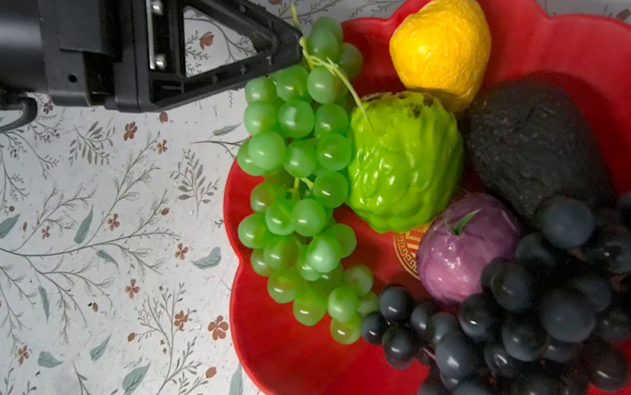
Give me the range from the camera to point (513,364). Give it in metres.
0.140 metres
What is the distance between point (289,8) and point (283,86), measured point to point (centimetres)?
15.6 centimetres
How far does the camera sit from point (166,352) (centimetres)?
31.7 centimetres
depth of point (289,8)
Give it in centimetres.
33.8 centimetres
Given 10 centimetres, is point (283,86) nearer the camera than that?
no
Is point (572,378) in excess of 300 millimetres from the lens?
no
